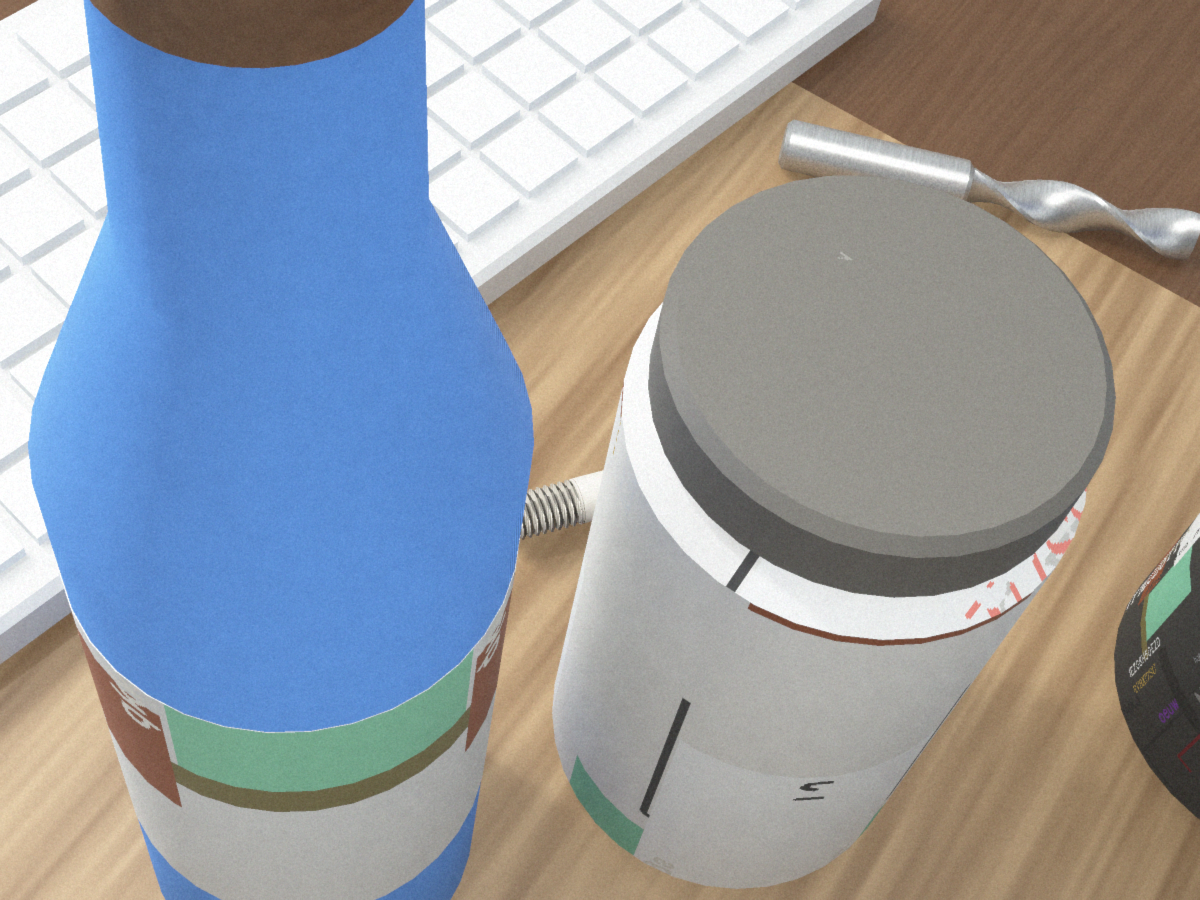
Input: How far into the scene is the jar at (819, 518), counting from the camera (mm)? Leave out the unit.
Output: 217
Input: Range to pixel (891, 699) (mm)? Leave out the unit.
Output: 250
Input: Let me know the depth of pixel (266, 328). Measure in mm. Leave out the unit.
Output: 164
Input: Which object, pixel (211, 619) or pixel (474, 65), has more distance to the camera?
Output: pixel (474, 65)
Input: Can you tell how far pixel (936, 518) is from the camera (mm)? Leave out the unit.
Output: 218
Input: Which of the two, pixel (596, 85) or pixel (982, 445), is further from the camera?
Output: pixel (596, 85)
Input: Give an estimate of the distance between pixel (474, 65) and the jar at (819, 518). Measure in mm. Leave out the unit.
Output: 228
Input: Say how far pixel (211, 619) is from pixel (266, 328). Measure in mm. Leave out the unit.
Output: 41
